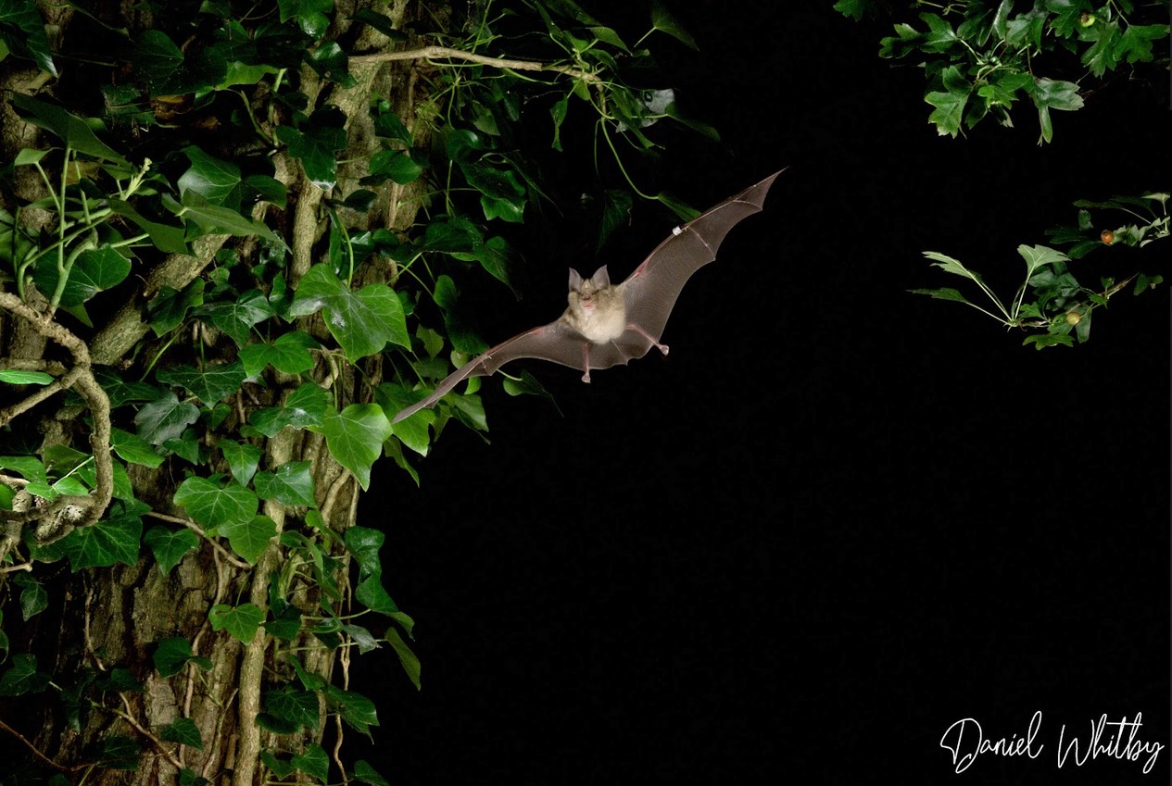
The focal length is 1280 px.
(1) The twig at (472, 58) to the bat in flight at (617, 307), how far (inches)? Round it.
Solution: around 7 inches
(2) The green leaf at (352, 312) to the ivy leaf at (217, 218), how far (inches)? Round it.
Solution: around 4 inches
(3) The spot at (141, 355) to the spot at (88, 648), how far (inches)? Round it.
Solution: around 7 inches
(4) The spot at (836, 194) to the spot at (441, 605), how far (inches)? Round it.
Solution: around 18 inches
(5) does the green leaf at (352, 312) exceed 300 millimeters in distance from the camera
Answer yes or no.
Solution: yes
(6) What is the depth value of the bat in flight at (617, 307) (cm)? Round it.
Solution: around 83 centimeters
